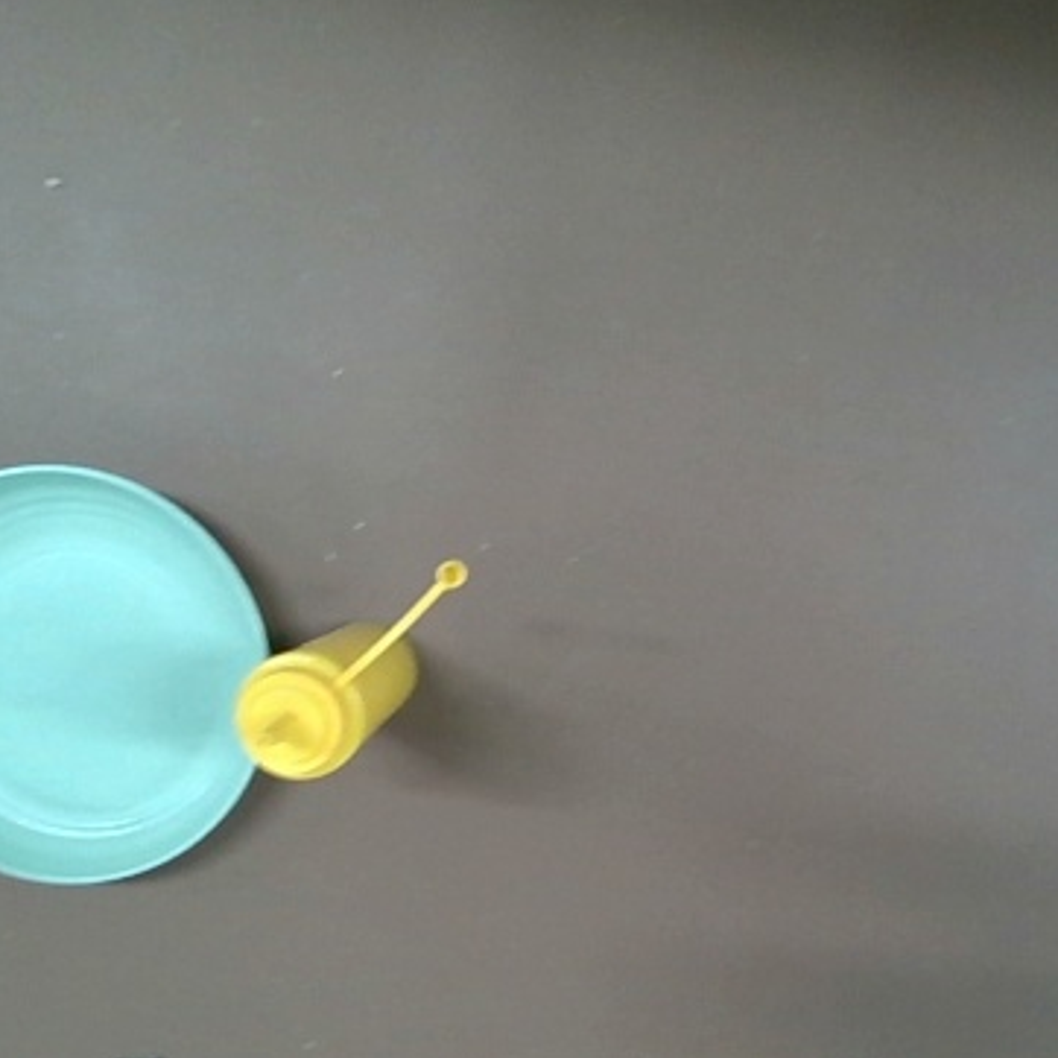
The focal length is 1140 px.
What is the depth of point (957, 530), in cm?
54.3
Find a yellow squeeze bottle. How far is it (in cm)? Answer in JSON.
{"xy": [322, 694], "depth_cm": 40.4}
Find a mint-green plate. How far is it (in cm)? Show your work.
Location: (56, 635)
Edges: (28, 876), (78, 467)
Apparent span = √((78 − 28)² + (876 − 467)²) = 412 px
Physical span ≈ 19.7 cm
Distance from the camera = focal length × physical span ÷ apparent span = 1140 × 19.7 ÷ 412 = 54.5 cm
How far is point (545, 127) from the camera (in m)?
0.518
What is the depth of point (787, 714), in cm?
55.4
